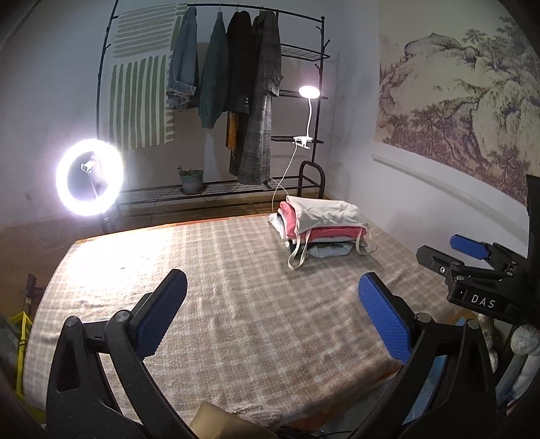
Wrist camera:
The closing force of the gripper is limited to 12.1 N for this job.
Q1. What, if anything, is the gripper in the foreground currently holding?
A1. Nothing; it is empty.

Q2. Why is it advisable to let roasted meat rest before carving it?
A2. Resting helps the meat retain its juices when it is carved.

Q3. Depth estimate for the clip lamp at pixel (309,93), please. Give it in cm.
A3. 94.5 cm

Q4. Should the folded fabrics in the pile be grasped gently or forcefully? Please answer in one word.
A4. Gently

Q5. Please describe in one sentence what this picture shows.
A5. The picture shows black robotic grippers with blue pads in front of a cloth-covered surface with a pile of folded fabric on it, with garments hanging from a metal rack and lit lamps behind.

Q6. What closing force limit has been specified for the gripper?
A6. 12.1 N

